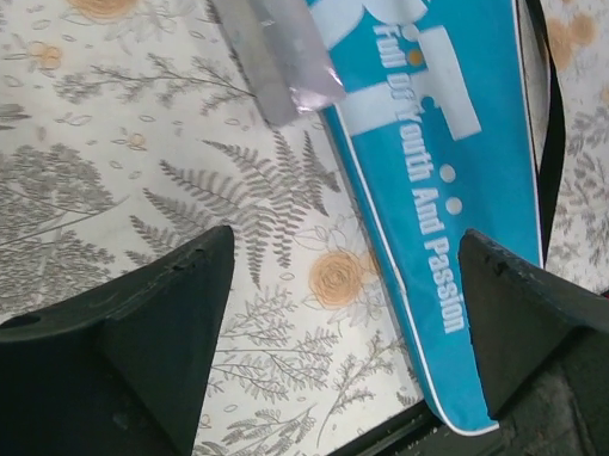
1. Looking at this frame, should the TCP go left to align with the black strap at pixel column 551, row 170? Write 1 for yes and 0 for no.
0
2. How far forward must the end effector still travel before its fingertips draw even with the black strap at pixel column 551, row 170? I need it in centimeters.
19.1cm
